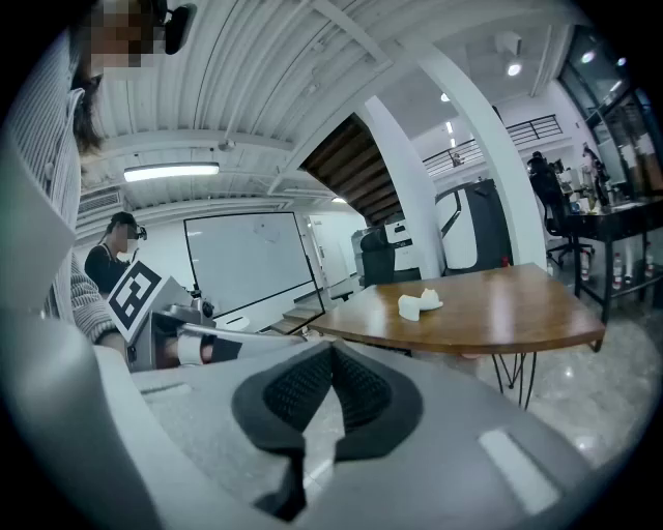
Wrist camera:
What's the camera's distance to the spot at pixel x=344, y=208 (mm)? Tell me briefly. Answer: The spot at pixel x=344, y=208 lies at roughly 4626 mm from the camera.
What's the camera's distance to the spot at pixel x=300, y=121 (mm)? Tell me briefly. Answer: The spot at pixel x=300, y=121 lies at roughly 1613 mm from the camera.
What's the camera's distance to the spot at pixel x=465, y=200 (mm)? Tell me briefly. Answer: The spot at pixel x=465, y=200 lies at roughly 1154 mm from the camera.
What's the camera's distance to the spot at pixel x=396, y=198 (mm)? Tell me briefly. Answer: The spot at pixel x=396, y=198 lies at roughly 2790 mm from the camera.
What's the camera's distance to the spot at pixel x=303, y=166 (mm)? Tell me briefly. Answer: The spot at pixel x=303, y=166 lies at roughly 2395 mm from the camera.
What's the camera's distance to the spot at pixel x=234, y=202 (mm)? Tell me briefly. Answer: The spot at pixel x=234, y=202 lies at roughly 2542 mm from the camera.
